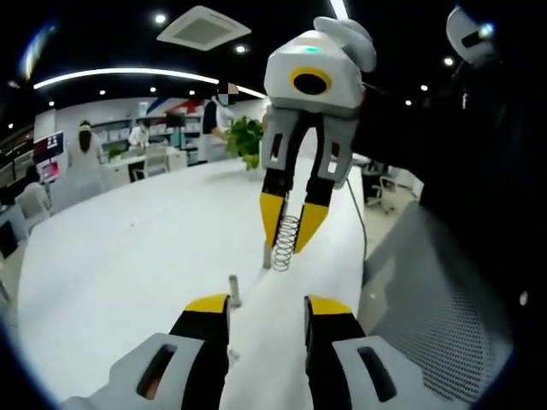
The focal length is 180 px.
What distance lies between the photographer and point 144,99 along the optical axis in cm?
321.5

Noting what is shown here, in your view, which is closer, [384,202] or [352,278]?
[352,278]

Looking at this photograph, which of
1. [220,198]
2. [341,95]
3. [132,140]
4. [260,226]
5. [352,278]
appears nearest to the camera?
[341,95]

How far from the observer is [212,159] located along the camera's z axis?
1556mm

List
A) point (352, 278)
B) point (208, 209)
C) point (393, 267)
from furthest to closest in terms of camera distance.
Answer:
point (208, 209) → point (352, 278) → point (393, 267)

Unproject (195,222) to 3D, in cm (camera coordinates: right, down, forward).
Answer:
(-21.5, 3.2, 47.3)

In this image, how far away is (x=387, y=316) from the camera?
0.190 meters

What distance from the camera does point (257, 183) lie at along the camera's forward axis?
878mm

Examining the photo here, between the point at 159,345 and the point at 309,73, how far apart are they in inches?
6.56

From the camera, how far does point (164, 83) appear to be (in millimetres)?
3406

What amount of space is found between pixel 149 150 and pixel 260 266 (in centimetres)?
304.6

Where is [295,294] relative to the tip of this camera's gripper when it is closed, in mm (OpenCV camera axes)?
(33, 75, 153)

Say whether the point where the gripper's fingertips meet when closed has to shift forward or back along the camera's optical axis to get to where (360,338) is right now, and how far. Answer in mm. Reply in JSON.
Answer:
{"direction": "back", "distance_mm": 59}

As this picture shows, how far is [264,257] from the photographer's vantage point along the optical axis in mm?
317

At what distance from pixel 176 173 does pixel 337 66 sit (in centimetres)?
120.6

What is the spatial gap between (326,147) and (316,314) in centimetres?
12.7

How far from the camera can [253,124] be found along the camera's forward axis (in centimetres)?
82.6

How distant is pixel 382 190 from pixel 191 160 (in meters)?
4.174

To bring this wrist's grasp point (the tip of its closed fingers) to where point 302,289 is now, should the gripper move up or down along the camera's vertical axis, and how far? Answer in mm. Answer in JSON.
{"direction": "down", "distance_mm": 71}

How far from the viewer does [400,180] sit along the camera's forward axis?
3.791 m

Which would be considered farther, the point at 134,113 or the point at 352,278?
the point at 134,113

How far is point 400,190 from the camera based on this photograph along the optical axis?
3.690 meters

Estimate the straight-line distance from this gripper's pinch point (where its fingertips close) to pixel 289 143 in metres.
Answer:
0.122

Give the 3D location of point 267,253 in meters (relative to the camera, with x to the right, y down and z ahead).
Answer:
(-0.010, 0.074, 0.311)

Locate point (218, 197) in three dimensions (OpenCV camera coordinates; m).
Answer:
(-0.204, -0.051, 0.662)

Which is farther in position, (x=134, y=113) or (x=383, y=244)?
(x=134, y=113)

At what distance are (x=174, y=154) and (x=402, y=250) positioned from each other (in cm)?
338.1
